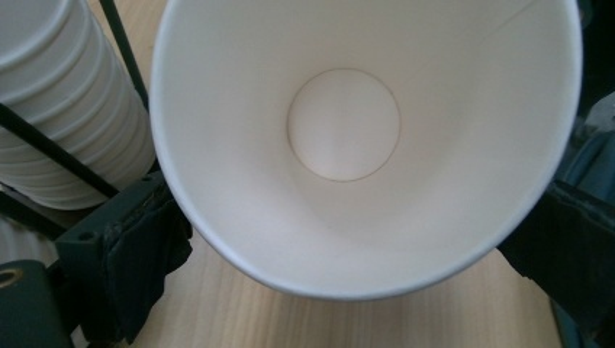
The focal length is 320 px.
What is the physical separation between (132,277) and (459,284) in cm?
21.7

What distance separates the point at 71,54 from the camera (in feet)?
0.421

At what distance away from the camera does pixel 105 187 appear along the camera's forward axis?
182 mm

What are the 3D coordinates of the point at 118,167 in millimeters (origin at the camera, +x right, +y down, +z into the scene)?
(-112, -4, 185)

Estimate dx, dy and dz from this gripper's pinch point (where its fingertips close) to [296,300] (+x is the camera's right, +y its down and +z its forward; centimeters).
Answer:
(-1.7, 7.4, 8.8)

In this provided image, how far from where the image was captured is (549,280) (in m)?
0.071

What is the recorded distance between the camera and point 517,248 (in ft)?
0.256

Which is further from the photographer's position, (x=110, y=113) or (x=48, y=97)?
(x=110, y=113)

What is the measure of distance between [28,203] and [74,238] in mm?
185

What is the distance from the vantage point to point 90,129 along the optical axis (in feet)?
0.505

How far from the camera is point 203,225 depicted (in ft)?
0.207

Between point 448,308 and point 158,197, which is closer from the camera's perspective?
point 158,197

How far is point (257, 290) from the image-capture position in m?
0.201

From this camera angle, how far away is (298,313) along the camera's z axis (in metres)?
0.198

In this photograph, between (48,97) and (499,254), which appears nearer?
(48,97)

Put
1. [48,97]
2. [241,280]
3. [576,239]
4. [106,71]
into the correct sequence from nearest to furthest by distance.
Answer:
[576,239], [48,97], [106,71], [241,280]

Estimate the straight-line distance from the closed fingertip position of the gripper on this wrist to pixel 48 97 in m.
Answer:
0.122

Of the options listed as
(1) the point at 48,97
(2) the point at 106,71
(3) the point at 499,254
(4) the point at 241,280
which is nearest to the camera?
(1) the point at 48,97

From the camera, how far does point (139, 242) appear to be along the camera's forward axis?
0.067 meters

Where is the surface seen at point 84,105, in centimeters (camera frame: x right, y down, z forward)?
(-10.3, -3.2, 14.4)

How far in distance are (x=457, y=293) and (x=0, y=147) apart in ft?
0.871

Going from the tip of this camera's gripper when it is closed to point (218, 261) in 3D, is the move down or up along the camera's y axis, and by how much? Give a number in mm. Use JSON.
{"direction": "down", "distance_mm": 50}

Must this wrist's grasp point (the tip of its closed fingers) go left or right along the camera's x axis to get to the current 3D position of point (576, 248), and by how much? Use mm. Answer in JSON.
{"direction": "right", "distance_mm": 47}

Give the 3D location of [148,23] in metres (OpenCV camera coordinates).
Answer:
(-0.147, -0.139, 0.289)

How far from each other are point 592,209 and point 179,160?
3.43 inches

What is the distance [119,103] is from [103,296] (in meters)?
0.137

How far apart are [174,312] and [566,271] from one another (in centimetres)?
19.3
